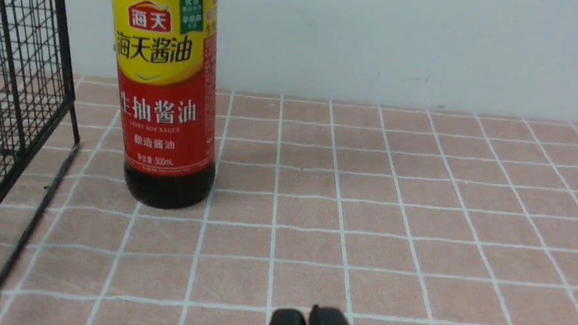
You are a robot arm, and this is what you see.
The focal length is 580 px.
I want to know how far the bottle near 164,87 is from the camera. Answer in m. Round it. 0.35 m
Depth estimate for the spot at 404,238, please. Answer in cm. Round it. 43 cm
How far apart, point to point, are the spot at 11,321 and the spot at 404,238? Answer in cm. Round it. 26 cm
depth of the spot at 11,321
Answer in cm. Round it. 32 cm
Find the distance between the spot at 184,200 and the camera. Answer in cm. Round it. 41 cm
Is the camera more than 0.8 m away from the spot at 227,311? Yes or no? No
